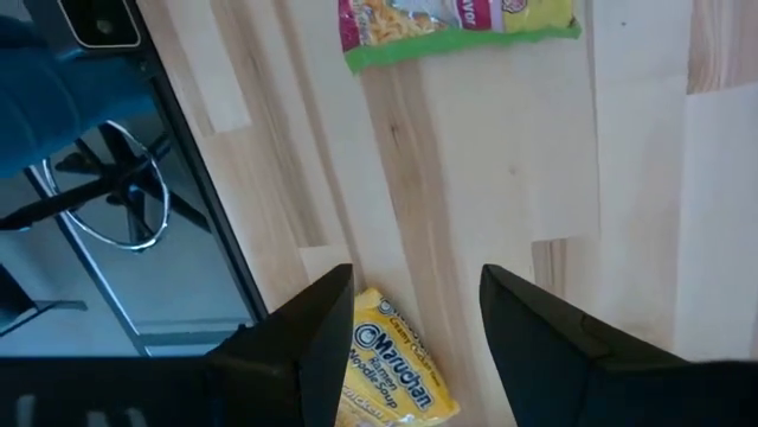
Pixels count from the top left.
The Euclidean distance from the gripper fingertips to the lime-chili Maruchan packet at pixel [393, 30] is 146 mm.
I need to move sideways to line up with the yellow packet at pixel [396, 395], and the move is 1 mm left.
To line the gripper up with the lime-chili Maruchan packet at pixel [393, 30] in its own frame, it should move 6 mm left and 77 mm up.
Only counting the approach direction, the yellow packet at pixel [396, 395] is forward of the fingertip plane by 144 mm.
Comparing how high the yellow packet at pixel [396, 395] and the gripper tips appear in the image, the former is lower.
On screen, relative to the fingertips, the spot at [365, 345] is lower.
